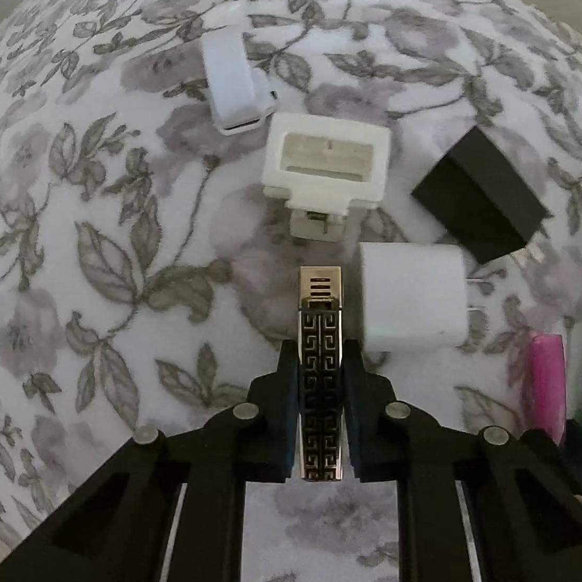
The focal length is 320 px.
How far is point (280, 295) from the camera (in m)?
0.139
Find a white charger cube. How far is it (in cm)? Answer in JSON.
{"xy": [409, 297], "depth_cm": 11.4}
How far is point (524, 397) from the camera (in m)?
0.130
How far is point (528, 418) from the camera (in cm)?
12.8
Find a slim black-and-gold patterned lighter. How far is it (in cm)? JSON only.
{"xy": [320, 368], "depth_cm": 10.6}
